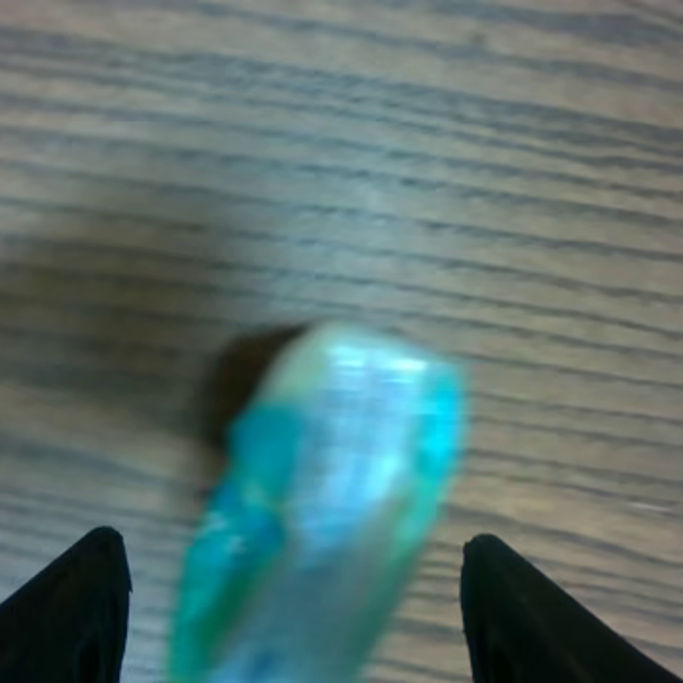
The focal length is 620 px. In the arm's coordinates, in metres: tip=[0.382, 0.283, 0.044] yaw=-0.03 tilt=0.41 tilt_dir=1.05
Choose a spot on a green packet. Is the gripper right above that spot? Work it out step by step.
Green packet: pixel (346, 433)
Going straight down, the gripper lands at: (278, 500)
Error right in the image: about 0.015 m
Error up in the image: about 0.013 m
Image right, in the arm's axes = (cos(yaw), sin(yaw)) = (cos(-0.03), sin(-0.03)) = (1.000, -0.030)
Image up, in the arm's axes = (-sin(yaw), cos(yaw)) = (0.030, 1.000)
Move = error right * image right + error up * image up = 0.015 * (1.000, -0.030) + 0.013 * (0.030, 1.000) = (0.015, 0.013) m
Goal = tip + move = (0.382, 0.283) + (0.015, 0.013) = (0.397, 0.296) m
Distance to move = sqrt(0.015^2 + 0.013^2) = 0.01985 m
Lined up (within 0.02 m)? 0.01985 < 0.02, so yes
